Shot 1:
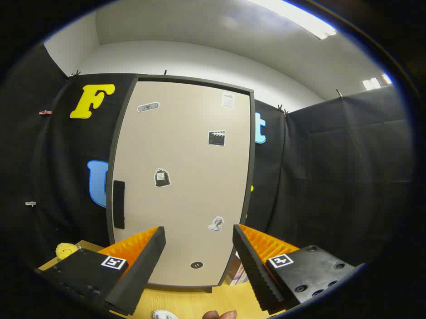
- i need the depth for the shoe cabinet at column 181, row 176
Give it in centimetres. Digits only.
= 33.4
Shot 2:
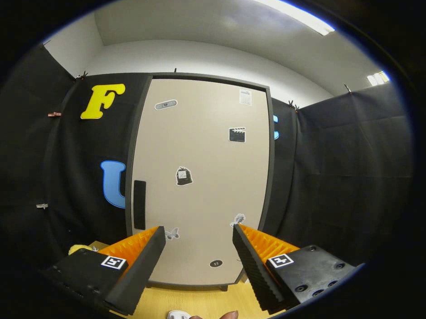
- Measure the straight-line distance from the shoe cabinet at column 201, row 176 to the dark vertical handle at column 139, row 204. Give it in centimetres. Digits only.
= 17.0
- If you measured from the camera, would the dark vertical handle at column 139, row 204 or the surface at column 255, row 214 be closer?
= dark vertical handle at column 139, row 204
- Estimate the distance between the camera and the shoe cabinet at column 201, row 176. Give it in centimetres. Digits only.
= 33.1
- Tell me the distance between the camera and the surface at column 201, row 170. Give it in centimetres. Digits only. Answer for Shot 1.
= 34.4
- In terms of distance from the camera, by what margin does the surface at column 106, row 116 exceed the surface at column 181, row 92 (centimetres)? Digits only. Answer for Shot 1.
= 27.5
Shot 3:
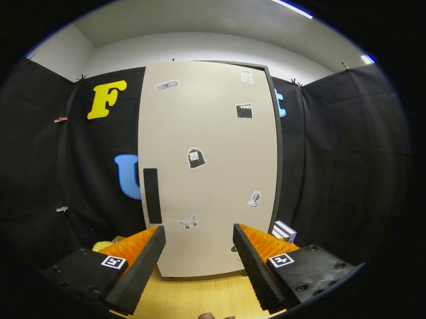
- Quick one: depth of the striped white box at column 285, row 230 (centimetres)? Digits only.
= 49.9
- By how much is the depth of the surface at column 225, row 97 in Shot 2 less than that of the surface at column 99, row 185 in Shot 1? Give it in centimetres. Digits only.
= 21.7
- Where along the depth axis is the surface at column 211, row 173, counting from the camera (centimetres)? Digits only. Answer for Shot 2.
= 33.5
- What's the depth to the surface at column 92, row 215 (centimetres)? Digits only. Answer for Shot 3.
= 59.2
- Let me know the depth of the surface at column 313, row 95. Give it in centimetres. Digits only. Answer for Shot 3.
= 74.2
